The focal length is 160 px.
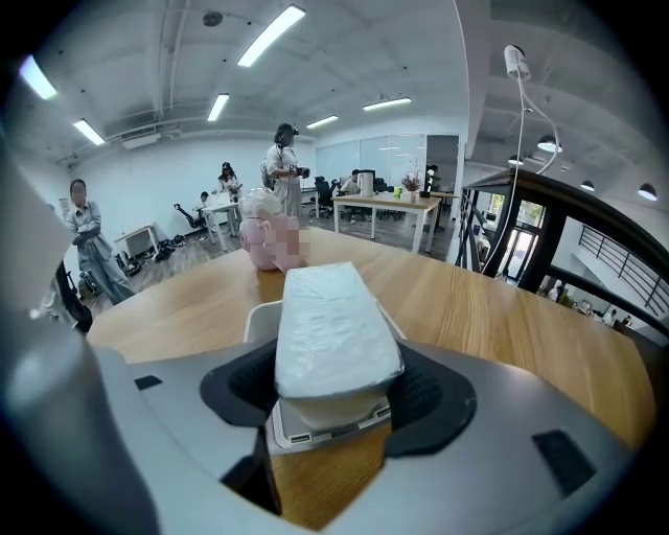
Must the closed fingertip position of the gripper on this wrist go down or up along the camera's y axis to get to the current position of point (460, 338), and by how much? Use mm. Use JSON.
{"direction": "down", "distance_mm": 46}

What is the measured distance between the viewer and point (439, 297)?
24.0 centimetres

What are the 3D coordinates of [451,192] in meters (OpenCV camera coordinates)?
(3.041, -1.882, 3.438)

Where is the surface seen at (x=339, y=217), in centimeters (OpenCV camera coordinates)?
(3.6, -51.8, 173.9)

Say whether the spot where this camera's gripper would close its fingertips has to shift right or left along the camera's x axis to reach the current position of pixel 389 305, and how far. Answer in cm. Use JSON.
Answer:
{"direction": "right", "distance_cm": 8.9}

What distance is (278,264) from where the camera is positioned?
279mm

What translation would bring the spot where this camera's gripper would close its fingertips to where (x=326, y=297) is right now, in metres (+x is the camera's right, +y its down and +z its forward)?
(0.002, -0.035, -0.021)

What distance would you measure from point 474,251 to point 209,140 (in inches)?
243.47

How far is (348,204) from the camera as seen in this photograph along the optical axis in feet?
5.230

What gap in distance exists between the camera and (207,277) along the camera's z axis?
31.9 centimetres

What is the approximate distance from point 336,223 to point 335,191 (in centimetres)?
312.4

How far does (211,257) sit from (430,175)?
5.297m

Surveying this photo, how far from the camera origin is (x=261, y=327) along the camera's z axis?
0.143 meters

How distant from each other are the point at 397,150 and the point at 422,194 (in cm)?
327.4

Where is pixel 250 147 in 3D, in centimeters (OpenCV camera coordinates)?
(-273.2, -370.6, 401.5)

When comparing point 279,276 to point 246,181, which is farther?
point 246,181

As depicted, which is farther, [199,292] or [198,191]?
[198,191]

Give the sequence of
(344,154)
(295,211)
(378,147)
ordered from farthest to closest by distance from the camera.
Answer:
1. (344,154)
2. (378,147)
3. (295,211)

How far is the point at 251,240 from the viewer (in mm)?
288

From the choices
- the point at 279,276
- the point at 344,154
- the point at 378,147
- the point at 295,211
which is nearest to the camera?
the point at 279,276

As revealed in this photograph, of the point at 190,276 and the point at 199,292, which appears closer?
the point at 199,292

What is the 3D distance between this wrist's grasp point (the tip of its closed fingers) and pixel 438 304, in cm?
21.1

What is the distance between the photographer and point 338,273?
0.102m

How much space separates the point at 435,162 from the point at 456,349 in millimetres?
4886

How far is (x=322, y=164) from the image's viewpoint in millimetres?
5355

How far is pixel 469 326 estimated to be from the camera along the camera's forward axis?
0.592ft

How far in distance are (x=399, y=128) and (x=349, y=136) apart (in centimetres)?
166.6
